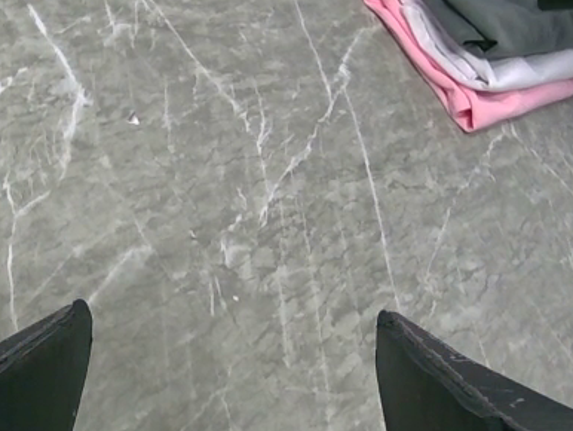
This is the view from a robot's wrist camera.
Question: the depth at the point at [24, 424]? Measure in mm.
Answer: 103 millimetres.

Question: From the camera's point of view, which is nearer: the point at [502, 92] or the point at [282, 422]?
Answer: The point at [282, 422].

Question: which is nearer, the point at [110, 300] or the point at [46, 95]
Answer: The point at [110, 300].

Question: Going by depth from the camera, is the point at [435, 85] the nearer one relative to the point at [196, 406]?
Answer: Nope.

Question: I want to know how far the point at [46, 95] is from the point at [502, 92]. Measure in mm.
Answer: 459 millimetres.

